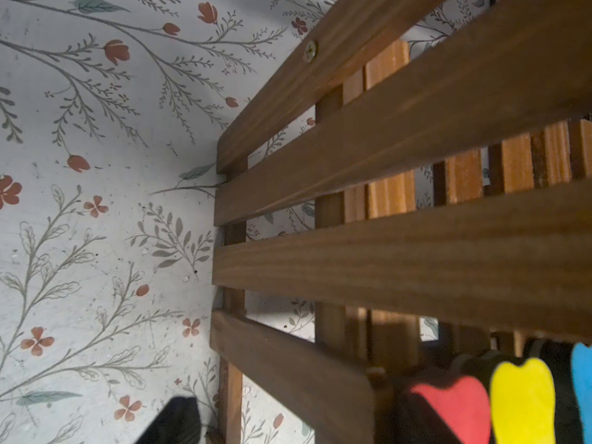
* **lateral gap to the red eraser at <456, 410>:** 5cm right
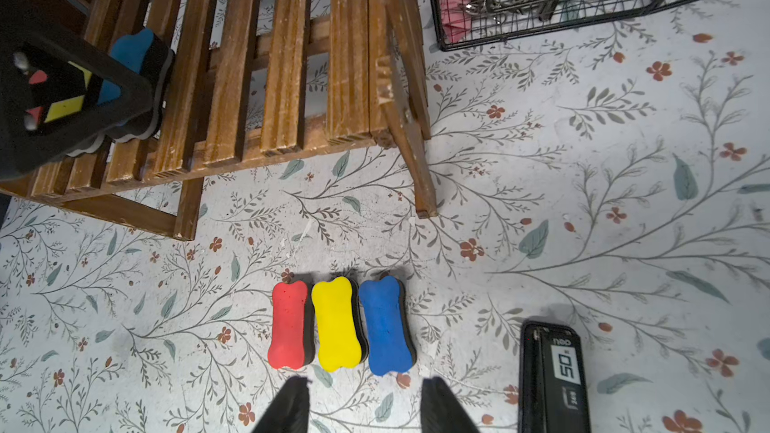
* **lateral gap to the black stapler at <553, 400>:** 11cm right
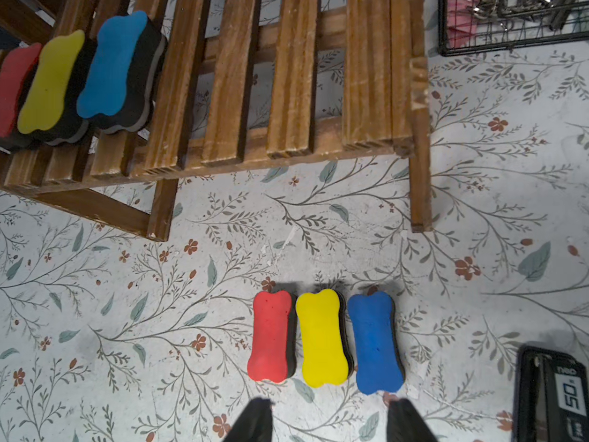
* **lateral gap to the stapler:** 13cm right
